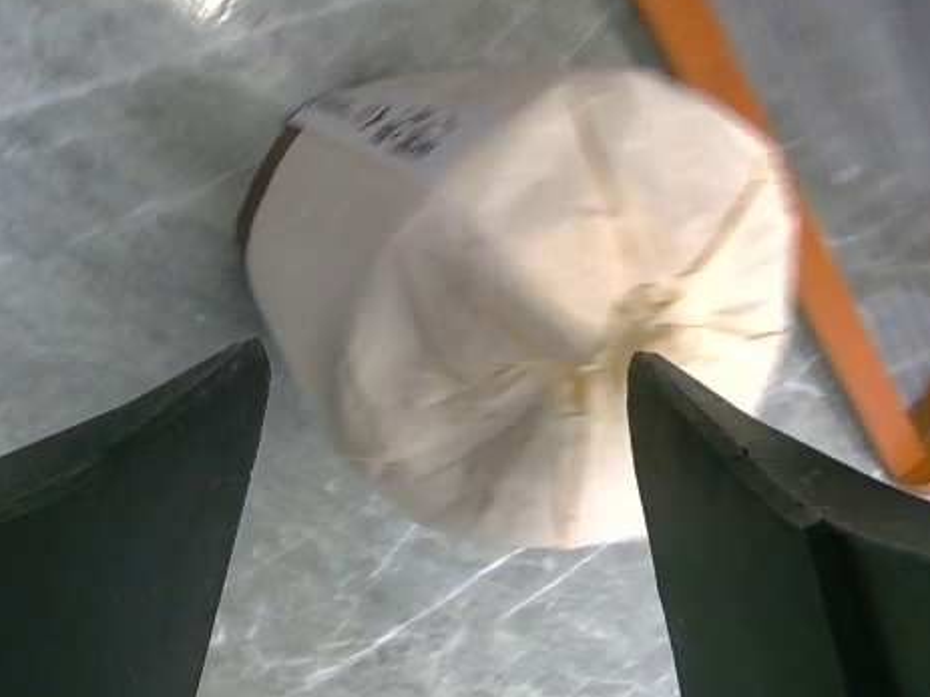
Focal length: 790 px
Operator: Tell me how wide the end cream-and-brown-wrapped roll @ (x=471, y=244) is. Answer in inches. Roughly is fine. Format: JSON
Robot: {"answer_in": 5}
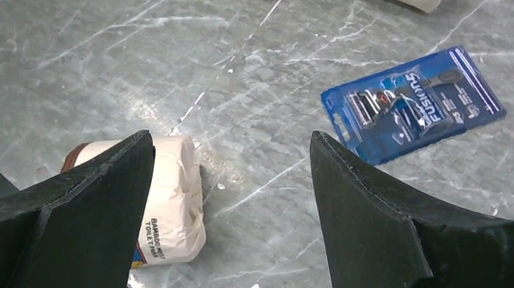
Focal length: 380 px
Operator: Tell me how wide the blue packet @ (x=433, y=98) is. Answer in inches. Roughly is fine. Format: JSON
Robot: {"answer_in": 4}
